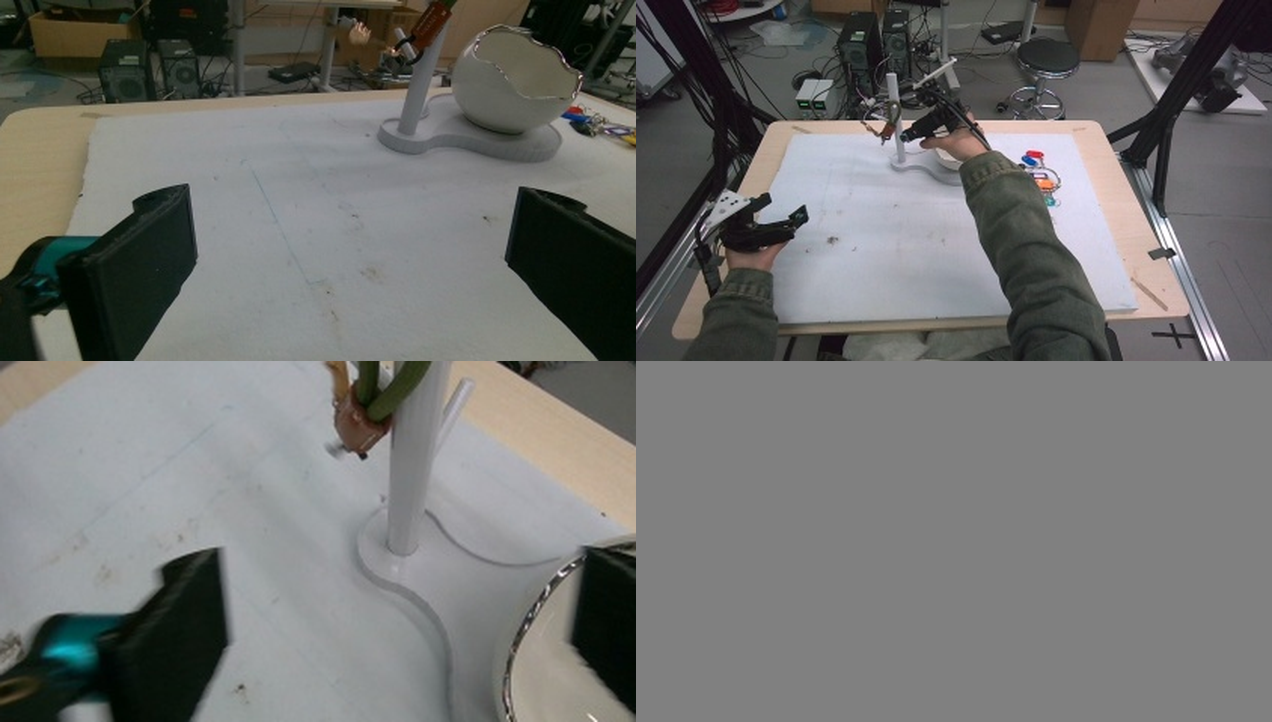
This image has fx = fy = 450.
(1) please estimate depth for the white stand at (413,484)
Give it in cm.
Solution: Approximately 21.5 centimetres
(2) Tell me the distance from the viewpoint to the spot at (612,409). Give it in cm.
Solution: Approximately 108.7 centimetres
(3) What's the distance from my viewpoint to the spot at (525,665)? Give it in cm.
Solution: Approximately 20.7 centimetres
